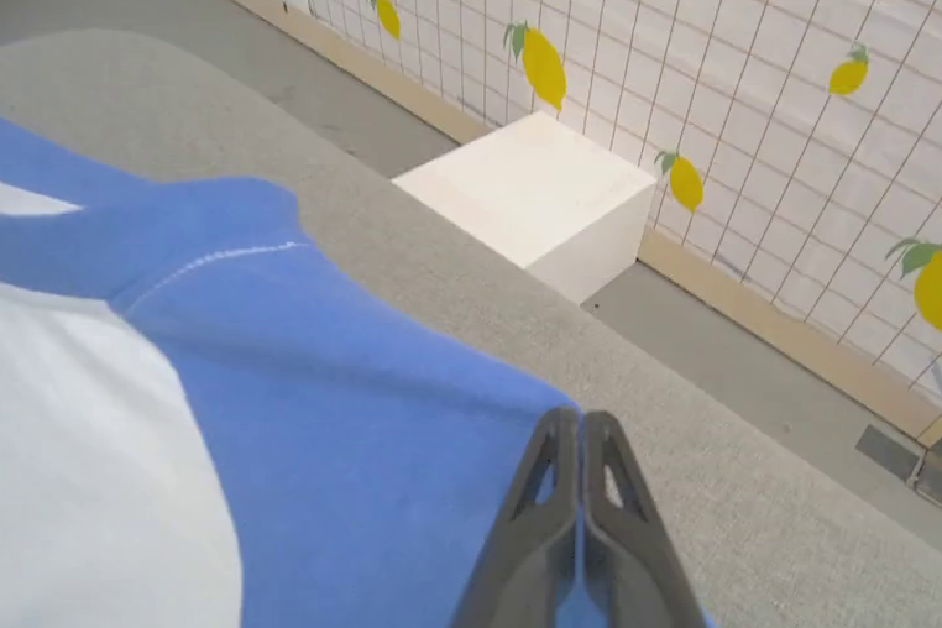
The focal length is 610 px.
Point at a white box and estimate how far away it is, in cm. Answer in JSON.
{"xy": [537, 200], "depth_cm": 74.8}
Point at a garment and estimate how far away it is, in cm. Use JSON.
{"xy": [346, 445], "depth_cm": 18.4}
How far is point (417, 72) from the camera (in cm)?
100.6
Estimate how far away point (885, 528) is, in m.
0.289
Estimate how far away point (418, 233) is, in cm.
37.0
